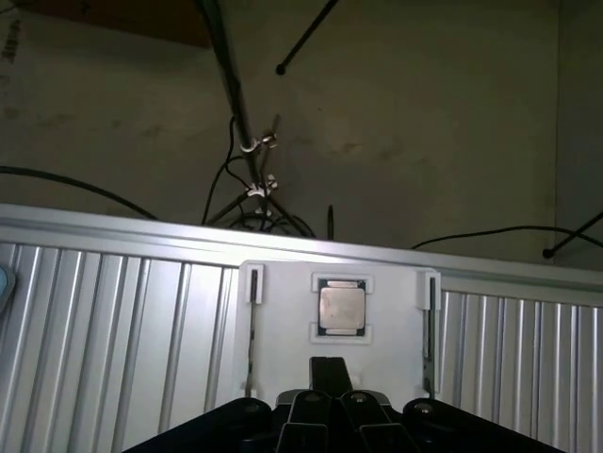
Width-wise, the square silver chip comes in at 4 cm.
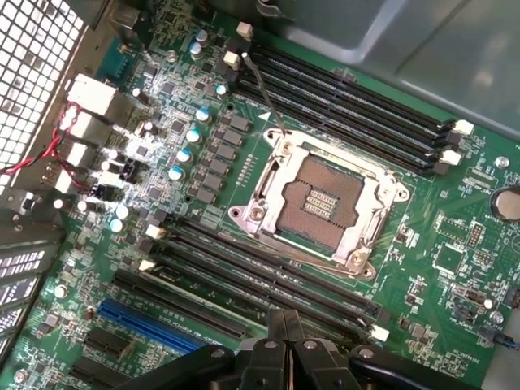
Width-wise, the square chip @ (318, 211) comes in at 5 cm.
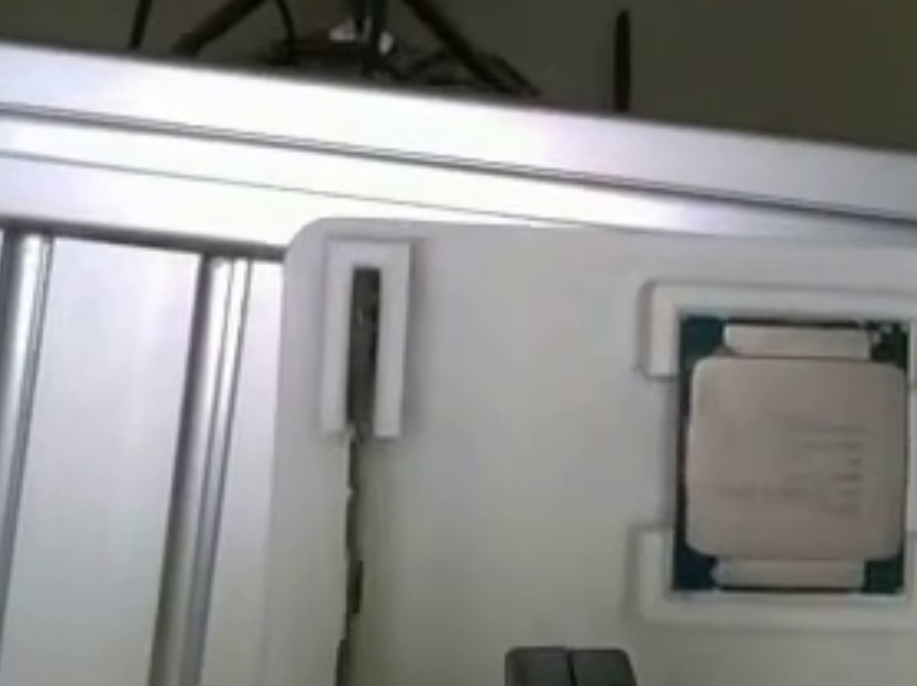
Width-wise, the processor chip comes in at 4 cm.
